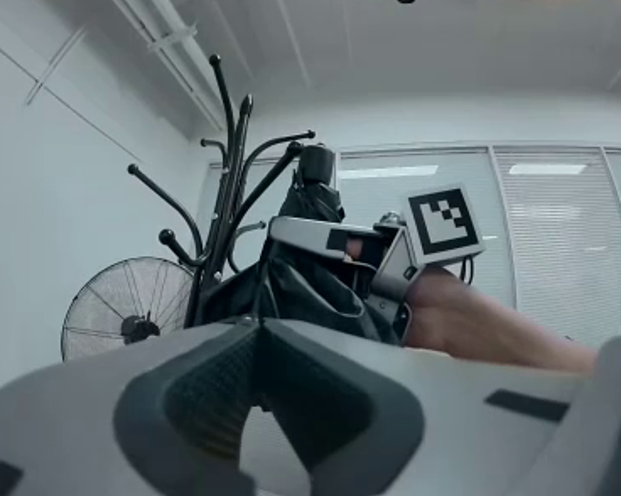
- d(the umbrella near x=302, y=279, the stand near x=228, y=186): 11.1 inches.
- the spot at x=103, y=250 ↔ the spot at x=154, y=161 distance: 32.3 inches.
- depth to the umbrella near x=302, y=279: 8.8 inches.
